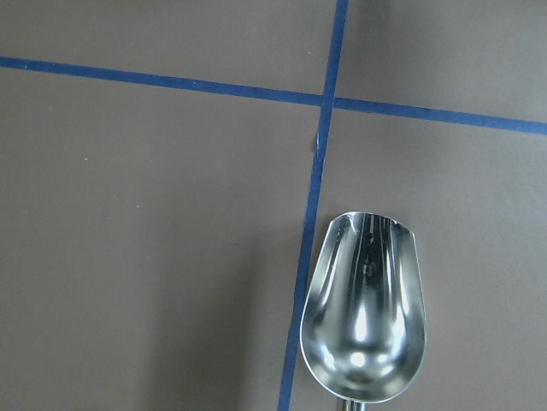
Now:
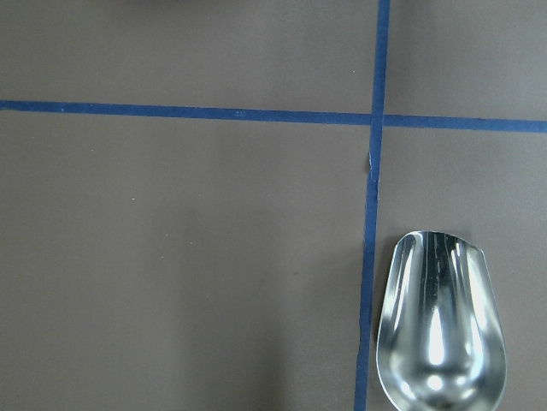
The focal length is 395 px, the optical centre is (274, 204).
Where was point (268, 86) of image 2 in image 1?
[226, 60]
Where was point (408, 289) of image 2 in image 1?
[340, 268]
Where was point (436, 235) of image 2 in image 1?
[373, 217]
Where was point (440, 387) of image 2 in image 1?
[362, 363]
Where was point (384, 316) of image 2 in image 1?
[312, 289]
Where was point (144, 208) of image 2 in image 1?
[95, 169]
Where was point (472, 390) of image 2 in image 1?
[391, 368]
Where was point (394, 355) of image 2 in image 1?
[320, 329]
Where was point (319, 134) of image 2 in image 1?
[271, 110]
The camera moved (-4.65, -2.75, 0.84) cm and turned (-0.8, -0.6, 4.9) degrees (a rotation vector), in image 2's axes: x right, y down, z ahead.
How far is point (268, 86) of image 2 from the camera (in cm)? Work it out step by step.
Same point in image 1: (226, 60)
Lens distortion: small
Corrected for the turn = (226, 60) rotated by (0.8, 0.6, -4.9) degrees = (218, 58)
Parallax in x = 218 - 268 = -50 px
Pixels from centre = 218 - 274 = -56 px
Depth = (focal length × move right - pixels from centre × move ahead) / parallax = (395 × (-4.65) - (-56) × 0.84) / (-50) = (-1836.75 - (-47.04)) / (-50) = -1789.71 / (-50) = 35.8 cm
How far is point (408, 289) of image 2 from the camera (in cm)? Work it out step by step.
Same point in image 1: (340, 268)
Lens distortion: small
Corrected for the turn = (340, 268) rotated by (0.8, 0.6, -4.9) degrees = (349, 256)
Parallax in x = 349 - 408 = -59 px
Pixels from centre = 349 - 274 = 75 px
Depth = (focal length × move right - pixels from centre × move ahead) / parallax = (395 × (-4.65) - 75 × 0.84) / (-59) = (-1836.75 - 63) / (-59) = -1899.75 / (-59) = 32.2 cm
